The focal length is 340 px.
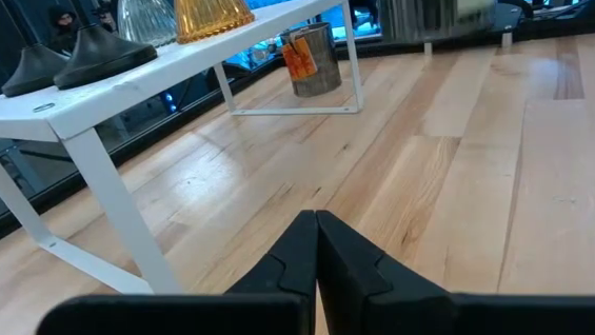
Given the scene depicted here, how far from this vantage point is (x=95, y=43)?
223 millimetres

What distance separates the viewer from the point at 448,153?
12.30 inches

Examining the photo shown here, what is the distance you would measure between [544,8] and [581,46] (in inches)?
5.26

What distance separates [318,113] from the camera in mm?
477

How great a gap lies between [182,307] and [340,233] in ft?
0.19

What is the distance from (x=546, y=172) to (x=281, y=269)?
10.64 inches

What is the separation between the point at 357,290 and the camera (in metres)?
0.06

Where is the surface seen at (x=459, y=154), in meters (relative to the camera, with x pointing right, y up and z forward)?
(0.144, 0.012, 0.307)

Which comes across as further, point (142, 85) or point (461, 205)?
point (461, 205)

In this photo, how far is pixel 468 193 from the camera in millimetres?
259

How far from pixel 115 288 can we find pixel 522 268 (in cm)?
27.6

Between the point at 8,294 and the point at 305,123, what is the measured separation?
35.5 centimetres

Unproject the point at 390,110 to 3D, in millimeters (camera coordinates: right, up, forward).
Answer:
(115, 71, 428)

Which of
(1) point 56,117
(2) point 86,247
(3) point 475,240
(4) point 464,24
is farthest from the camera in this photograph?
(4) point 464,24

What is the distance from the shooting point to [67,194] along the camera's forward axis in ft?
1.43

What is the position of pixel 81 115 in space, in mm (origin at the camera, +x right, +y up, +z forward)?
(-101, 24, 154)

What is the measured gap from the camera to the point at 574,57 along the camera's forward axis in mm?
439

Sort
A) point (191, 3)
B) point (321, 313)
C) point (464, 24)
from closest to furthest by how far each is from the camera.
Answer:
point (321, 313), point (191, 3), point (464, 24)

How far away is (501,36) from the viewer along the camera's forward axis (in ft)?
1.75

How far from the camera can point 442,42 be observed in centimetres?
58.8

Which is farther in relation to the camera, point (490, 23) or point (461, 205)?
point (490, 23)

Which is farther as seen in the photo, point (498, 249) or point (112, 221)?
point (498, 249)

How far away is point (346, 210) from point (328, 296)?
0.19 meters
